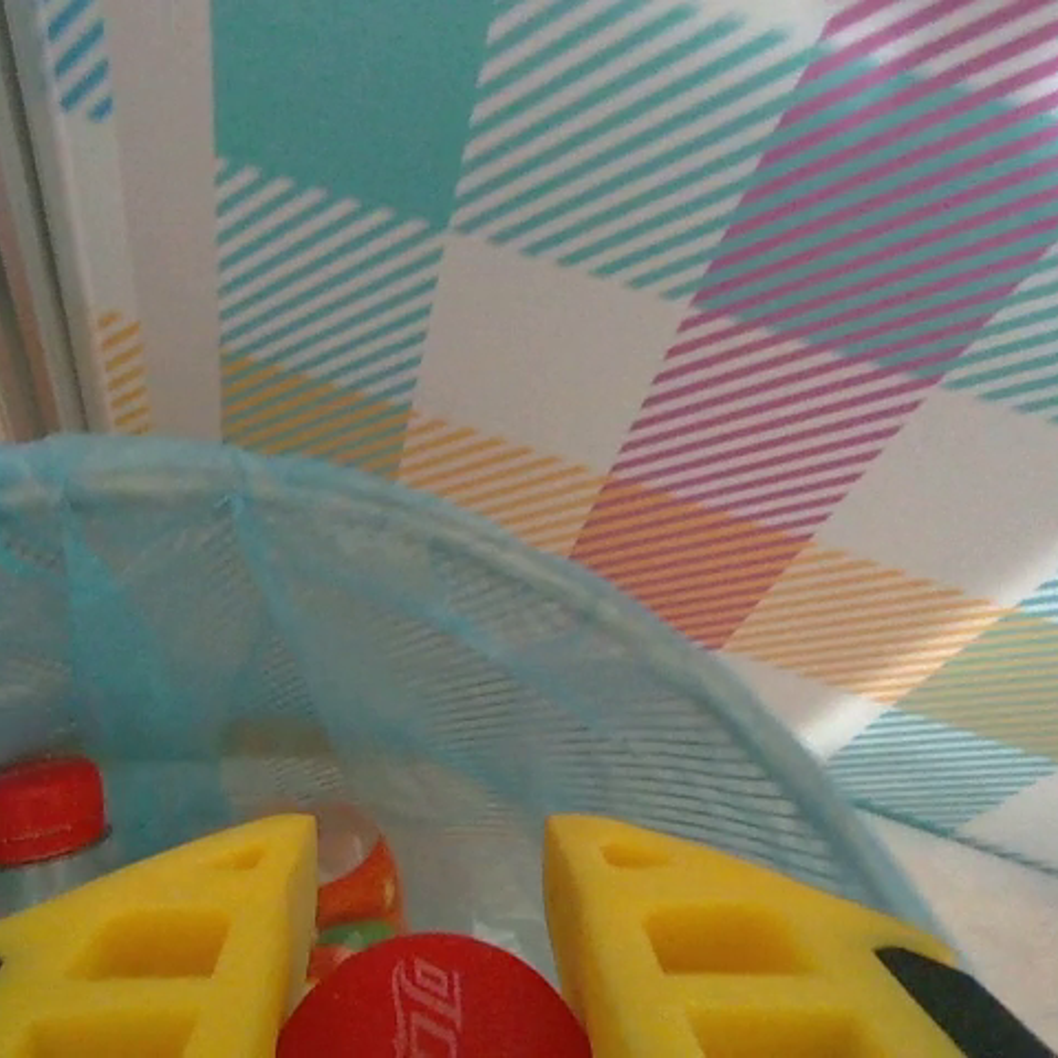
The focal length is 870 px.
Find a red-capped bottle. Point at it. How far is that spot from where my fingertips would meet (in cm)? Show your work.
Where the fingertips would meet: pixel (433, 859), depth ≈ 9.3 cm
Red-capped bottle: pixel (430, 1003), depth ≈ 6.8 cm
Ahead = object depth - fingertip depth = 6.8 - 9.3 = -2.5 cm
Right of the fingertips ≈ 0.0 cm
Down from the fingertips ≈ 0.2 cm
Distance = √(ahead² + right² + down²) = √((-2.5)² + 0.0² + 0.2²) = 2.5 cm
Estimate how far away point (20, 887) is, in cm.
21.1
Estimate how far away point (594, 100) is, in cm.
25.5
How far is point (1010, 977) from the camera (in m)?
0.428
